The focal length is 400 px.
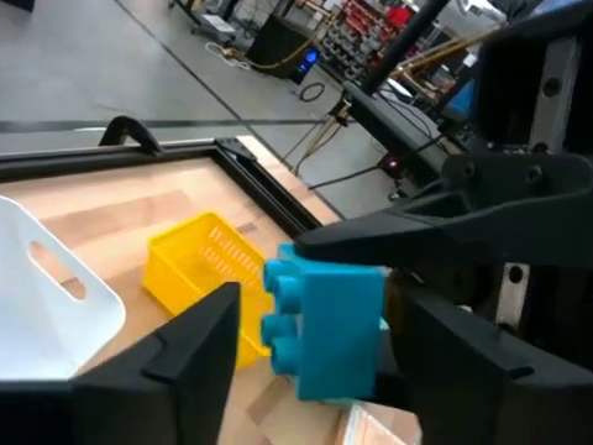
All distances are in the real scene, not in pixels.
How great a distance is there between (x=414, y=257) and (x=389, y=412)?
0.429 meters

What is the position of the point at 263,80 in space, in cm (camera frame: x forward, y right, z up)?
(468.5, -38.9, 165.4)

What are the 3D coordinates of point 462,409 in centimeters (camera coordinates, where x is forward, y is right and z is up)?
(7.2, 3.0, -3.4)

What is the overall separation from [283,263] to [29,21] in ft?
11.016

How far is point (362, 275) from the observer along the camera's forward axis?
92 millimetres

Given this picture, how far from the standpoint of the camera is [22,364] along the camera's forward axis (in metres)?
0.274

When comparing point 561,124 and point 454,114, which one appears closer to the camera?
point 561,124

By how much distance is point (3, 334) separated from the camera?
0.280 meters

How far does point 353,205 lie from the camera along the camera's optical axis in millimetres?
3317

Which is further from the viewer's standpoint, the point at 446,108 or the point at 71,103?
the point at 71,103

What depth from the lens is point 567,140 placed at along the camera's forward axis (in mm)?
131

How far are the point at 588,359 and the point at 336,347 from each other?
9.2 cm

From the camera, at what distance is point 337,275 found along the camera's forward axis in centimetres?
9.1

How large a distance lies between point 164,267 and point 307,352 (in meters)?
0.296

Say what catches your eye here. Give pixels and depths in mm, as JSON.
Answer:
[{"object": "blue block", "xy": [328, 324], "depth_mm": 92}]

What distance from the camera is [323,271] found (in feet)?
0.301

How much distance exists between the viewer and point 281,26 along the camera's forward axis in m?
4.656

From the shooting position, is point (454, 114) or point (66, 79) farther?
point (66, 79)
